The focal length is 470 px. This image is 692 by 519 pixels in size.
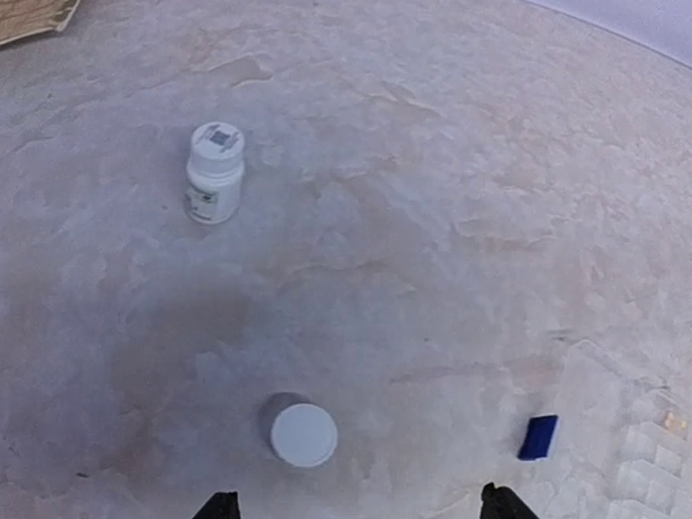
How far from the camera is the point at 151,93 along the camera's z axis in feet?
0.914

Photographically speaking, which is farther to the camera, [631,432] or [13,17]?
[13,17]

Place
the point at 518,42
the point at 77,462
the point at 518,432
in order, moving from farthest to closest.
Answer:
1. the point at 518,42
2. the point at 518,432
3. the point at 77,462

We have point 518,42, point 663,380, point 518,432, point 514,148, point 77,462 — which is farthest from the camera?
point 518,42

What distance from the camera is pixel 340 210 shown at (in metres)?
0.267

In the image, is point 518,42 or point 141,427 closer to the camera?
point 141,427

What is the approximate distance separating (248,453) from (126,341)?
8.0cm

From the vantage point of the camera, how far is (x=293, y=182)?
26.8cm

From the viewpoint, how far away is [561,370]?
0.823ft

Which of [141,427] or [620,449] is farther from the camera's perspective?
[620,449]

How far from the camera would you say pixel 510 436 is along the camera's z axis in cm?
22.6

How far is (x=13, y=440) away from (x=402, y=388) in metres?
0.196

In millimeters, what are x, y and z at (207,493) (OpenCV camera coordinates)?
(-62, 103, 184)

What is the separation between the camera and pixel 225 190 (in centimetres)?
22.3

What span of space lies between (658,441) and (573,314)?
0.353ft

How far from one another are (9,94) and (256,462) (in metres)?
0.293

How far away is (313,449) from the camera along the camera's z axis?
0.193 m

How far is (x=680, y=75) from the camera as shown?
50.3 centimetres

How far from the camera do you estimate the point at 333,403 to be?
0.709ft

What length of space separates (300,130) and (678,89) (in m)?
0.522

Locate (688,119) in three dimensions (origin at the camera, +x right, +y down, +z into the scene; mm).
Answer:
(416, -177, 446)

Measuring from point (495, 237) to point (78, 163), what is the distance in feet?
0.854

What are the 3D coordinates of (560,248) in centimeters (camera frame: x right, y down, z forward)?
(14.4, -0.8, 29.2)
